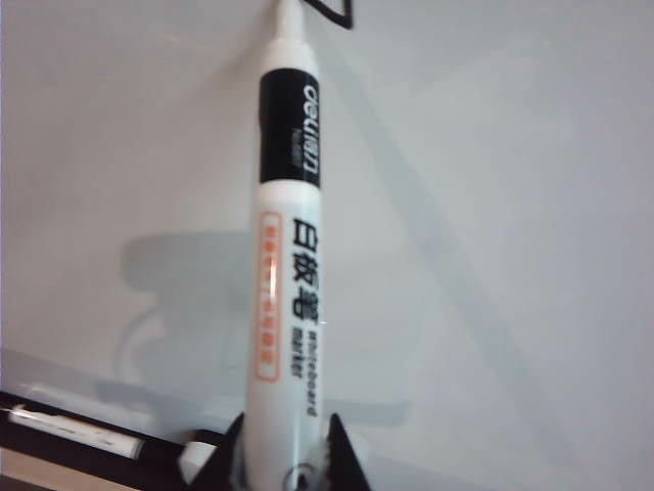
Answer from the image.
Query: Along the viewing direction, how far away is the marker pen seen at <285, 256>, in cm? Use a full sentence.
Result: The marker pen seen at <285, 256> has a depth from the camera of 10 centimeters.
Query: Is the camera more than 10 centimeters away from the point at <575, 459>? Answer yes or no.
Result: yes
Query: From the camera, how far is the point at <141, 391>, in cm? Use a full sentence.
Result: From the viewpoint of this photo, the point at <141, 391> is 31 centimeters away.
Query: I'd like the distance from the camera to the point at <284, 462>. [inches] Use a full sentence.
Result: The camera is separated from the point at <284, 462> by 3 inches.
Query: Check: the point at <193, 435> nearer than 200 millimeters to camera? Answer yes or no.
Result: no
